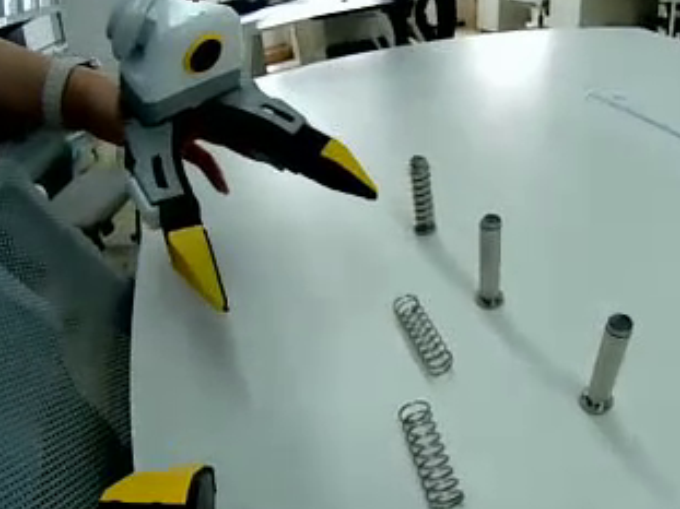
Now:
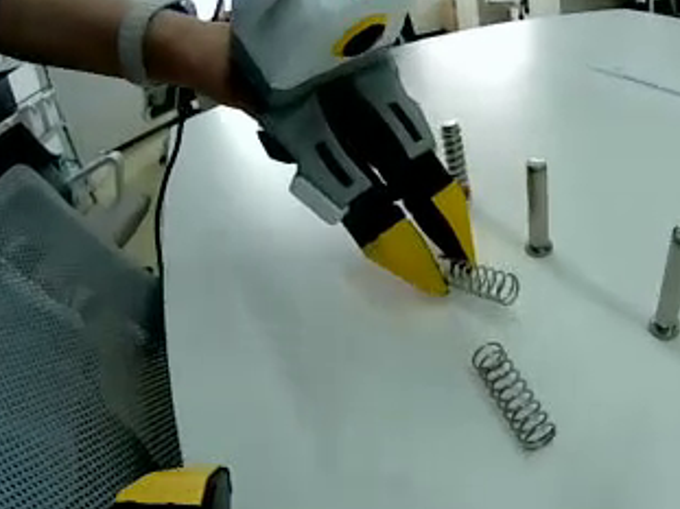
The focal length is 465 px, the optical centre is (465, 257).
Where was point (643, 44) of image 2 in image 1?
[649, 72]
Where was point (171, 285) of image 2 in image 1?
[141, 287]
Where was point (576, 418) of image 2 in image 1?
[489, 485]
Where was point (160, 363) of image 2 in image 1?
[123, 370]
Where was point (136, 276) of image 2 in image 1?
[109, 274]
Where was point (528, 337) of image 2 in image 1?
[459, 395]
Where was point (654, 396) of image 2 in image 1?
[569, 474]
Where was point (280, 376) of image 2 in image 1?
[226, 400]
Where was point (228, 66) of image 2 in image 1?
moved
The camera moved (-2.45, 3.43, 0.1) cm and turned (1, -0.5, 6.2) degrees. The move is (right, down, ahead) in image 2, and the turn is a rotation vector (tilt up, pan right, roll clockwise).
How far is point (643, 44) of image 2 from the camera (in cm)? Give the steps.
In image 1: (649, 72)
Lens distortion: too large to triangulate
Estimated depth ≈ 71.9 cm
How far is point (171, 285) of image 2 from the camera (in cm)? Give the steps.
In image 1: (141, 287)
Lens distortion: too large to triangulate
Estimated depth ≈ 29.5 cm
